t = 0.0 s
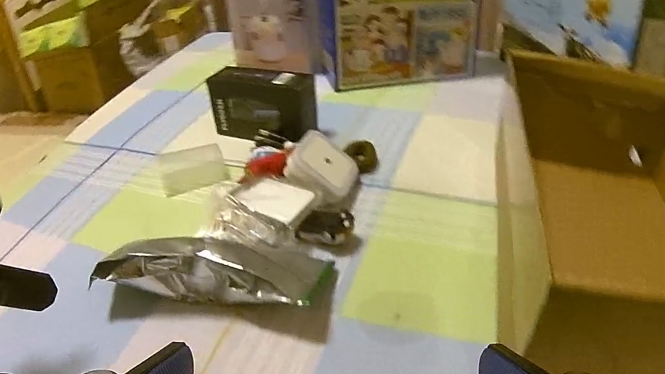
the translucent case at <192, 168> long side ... 7.4 cm
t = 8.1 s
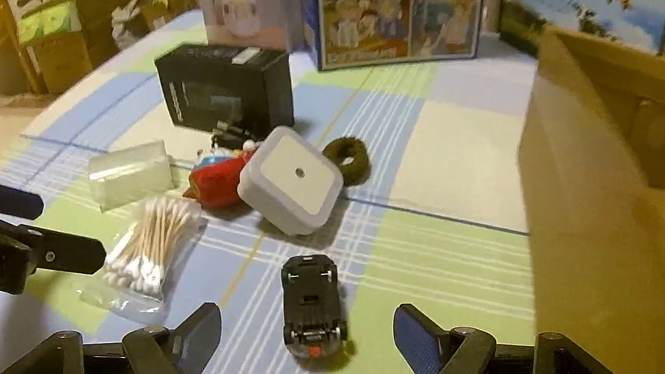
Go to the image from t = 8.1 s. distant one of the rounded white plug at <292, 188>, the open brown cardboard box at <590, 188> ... The rounded white plug
